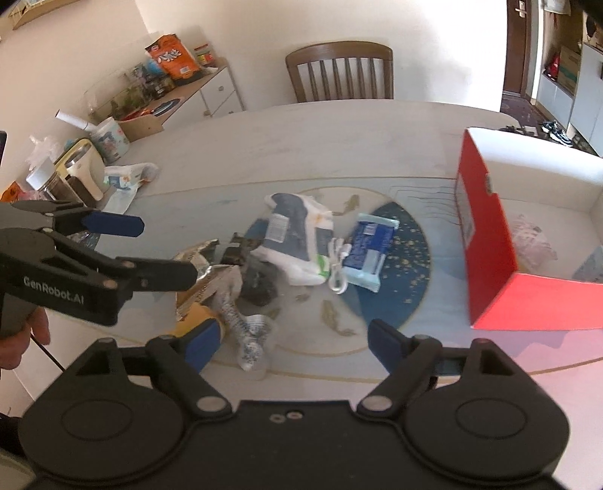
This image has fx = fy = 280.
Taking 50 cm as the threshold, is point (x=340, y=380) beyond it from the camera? no
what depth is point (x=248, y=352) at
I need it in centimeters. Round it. 23 cm
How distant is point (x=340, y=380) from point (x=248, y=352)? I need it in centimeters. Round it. 8 cm
